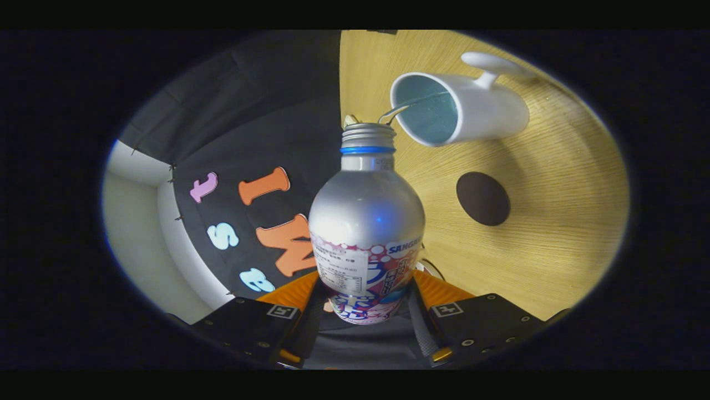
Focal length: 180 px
What's the distance from my viewpoint to point (411,285)?

111 millimetres

Which object has the greater depth, point (272,224) or point (341,206)?

Point (272,224)

Guess how far point (371,232) is from the lens.

76 millimetres

Give me the range from the camera to point (395,91).

100 millimetres

What's the distance from my viewpoint to point (383,141)?

83 millimetres

Please determine how far apart point (272,224) and point (411,285) are.

745 millimetres

Give the depth of point (376,130) relative to the camera.

82 millimetres

